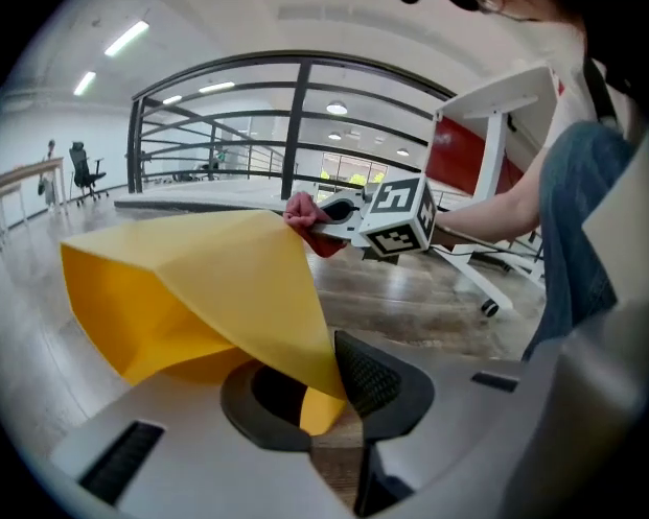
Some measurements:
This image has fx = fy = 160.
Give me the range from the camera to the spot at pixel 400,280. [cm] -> Looks like 48.2cm.
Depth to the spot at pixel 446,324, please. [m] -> About 0.326m from the camera.
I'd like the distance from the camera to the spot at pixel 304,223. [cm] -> The depth is 23.2cm.
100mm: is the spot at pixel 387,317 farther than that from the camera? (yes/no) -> Yes
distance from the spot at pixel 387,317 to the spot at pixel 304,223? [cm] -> 26.9cm or so.
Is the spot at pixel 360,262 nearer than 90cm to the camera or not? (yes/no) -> Yes
